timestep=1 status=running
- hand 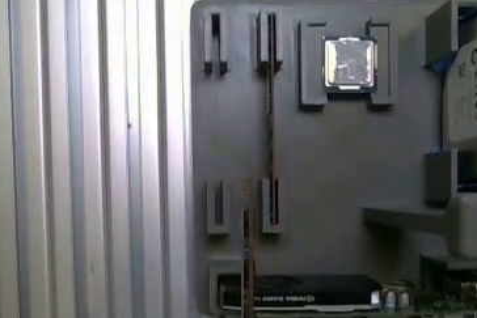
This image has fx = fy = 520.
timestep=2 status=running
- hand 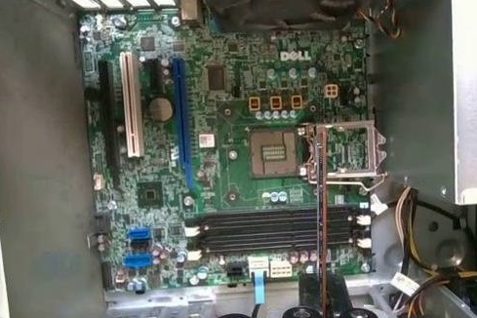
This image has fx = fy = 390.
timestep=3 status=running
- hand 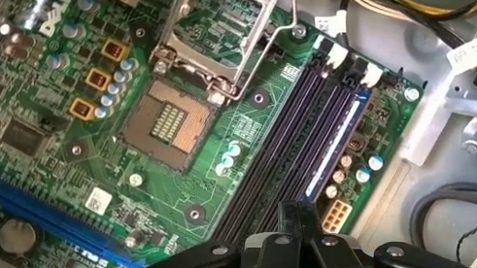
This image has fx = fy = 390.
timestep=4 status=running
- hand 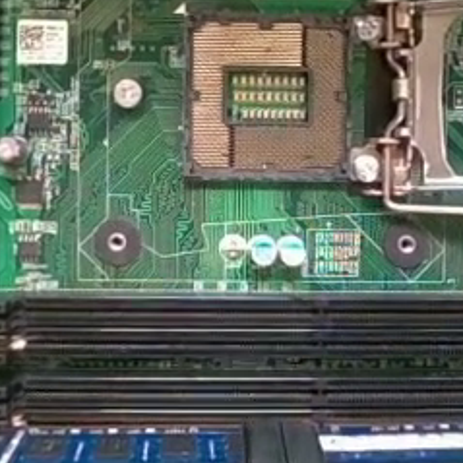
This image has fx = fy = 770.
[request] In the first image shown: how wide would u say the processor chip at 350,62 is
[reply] 3.5 cm.
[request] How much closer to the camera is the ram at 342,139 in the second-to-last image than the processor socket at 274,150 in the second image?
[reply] 15.8 cm.
